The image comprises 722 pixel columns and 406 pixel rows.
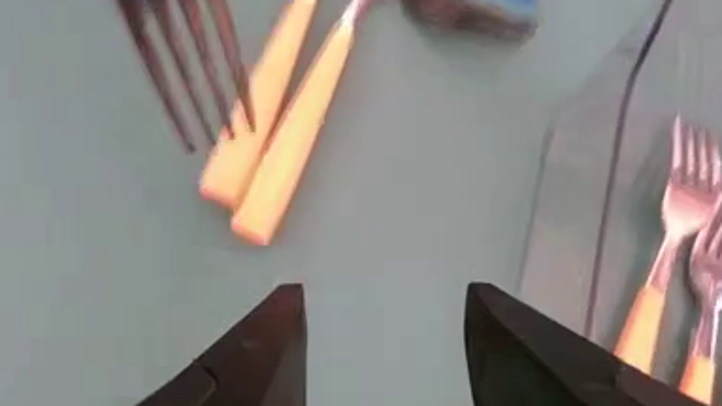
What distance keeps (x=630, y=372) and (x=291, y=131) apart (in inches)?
8.28

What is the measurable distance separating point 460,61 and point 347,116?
0.065 m

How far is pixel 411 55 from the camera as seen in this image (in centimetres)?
30.2

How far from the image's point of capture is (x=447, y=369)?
26.3 centimetres

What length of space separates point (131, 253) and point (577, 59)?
23.6 cm

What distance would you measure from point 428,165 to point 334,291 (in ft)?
0.243

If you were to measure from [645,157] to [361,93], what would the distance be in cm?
14.3

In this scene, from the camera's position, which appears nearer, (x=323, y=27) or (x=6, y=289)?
(x=6, y=289)

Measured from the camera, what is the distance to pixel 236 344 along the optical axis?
0.080 metres

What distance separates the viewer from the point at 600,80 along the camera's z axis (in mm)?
317

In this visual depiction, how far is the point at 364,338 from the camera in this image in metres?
0.261

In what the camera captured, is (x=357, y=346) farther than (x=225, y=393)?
Yes

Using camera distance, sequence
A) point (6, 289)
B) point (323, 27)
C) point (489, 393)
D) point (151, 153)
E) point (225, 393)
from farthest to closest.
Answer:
point (323, 27)
point (151, 153)
point (6, 289)
point (489, 393)
point (225, 393)

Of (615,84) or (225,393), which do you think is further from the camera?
(615,84)

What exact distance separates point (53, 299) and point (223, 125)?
0.103 metres

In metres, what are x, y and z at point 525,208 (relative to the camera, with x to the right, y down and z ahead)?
(0.076, 0.003, 0.290)

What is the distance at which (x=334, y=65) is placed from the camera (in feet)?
0.930

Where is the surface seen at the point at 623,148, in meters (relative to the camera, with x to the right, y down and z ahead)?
(0.127, -0.026, 0.308)

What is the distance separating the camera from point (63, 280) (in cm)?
24.5

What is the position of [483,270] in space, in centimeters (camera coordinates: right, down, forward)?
(5.5, 3.1, 27.9)

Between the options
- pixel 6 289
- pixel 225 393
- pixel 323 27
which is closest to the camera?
pixel 225 393

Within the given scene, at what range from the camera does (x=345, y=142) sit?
0.284 metres

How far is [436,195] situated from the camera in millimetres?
285
